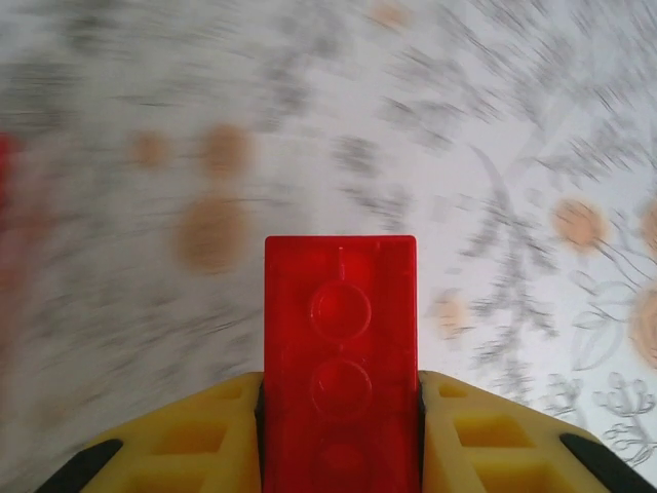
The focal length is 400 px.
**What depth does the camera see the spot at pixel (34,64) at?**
Roughly 21.3 centimeters.

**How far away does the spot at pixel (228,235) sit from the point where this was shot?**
Roughly 18.4 centimeters.

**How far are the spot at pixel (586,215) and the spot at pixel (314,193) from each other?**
Roughly 11.7 centimeters.

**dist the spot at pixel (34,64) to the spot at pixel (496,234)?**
Roughly 25.2 centimeters.

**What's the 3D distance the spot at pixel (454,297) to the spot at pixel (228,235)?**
Roughly 10.4 centimeters.

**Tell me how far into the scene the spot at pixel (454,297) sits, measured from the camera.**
Roughly 16.8 centimeters.

